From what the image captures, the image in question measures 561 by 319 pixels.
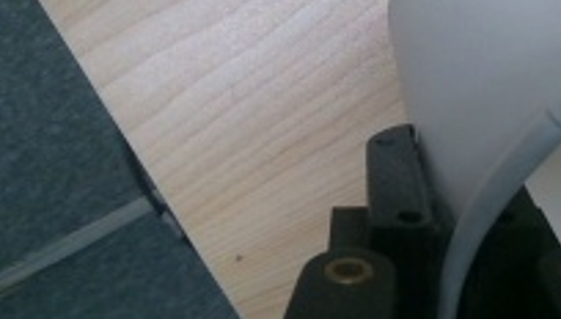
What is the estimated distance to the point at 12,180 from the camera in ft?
3.768

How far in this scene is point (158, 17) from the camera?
0.226 meters

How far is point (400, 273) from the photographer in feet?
0.260

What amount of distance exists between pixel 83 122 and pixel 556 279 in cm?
108.9

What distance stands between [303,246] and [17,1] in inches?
38.71

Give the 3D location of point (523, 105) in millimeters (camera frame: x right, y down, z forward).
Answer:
(30, -7, 70)

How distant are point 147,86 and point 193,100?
0.018 meters

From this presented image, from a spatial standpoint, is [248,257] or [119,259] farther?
[119,259]

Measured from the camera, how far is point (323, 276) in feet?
0.238

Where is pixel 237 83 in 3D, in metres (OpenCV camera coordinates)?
(-0.015, -0.028, 0.225)

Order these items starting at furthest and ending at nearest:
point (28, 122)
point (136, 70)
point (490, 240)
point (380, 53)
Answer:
point (28, 122) → point (136, 70) → point (380, 53) → point (490, 240)

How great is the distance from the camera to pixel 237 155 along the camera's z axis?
0.230 meters

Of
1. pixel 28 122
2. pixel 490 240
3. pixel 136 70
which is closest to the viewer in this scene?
pixel 490 240

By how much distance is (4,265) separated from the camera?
119.8 cm

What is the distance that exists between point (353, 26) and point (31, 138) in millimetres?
1016

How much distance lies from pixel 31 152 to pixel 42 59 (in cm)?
17.0

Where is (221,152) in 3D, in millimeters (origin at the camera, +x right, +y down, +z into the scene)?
(-21, -3, 231)

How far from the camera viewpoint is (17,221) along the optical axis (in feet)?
3.835

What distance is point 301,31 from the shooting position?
0.216m

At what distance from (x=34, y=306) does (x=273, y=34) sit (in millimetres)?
1135

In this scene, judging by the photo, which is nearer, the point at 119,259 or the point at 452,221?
the point at 452,221

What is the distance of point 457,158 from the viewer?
8.2 cm

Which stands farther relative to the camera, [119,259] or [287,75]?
[119,259]
